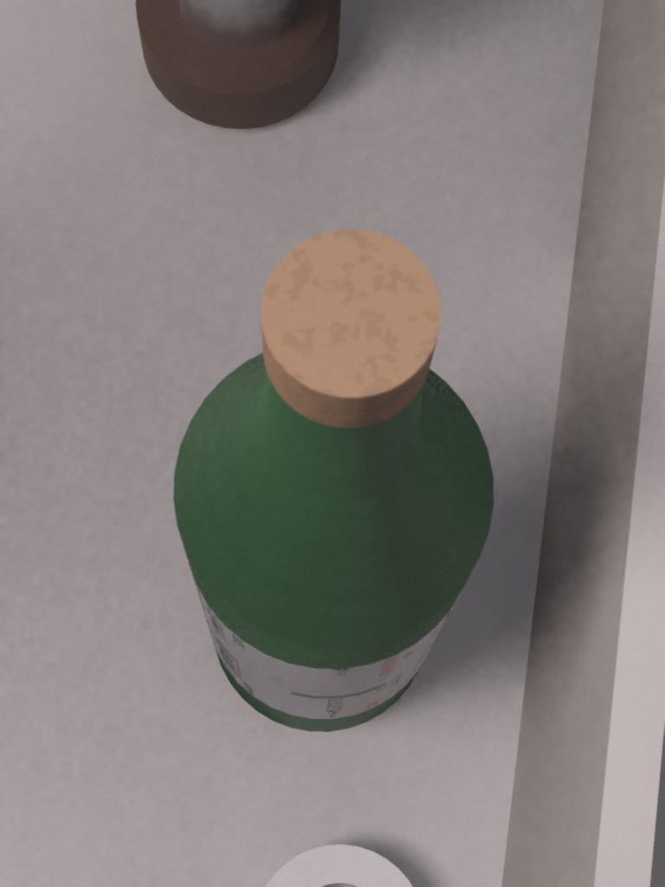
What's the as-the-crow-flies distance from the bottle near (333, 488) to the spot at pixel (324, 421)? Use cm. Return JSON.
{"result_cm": 4.2}
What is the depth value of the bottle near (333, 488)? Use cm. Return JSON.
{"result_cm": 31.1}
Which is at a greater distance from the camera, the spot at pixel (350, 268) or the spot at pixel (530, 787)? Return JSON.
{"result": "spot at pixel (530, 787)"}
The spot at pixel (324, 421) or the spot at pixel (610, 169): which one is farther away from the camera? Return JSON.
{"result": "spot at pixel (610, 169)"}
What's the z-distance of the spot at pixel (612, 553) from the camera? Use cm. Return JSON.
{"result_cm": 40.6}
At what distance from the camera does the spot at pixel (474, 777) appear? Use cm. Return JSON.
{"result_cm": 53.6}
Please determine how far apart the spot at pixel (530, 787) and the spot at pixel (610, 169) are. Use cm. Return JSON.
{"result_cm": 20.5}
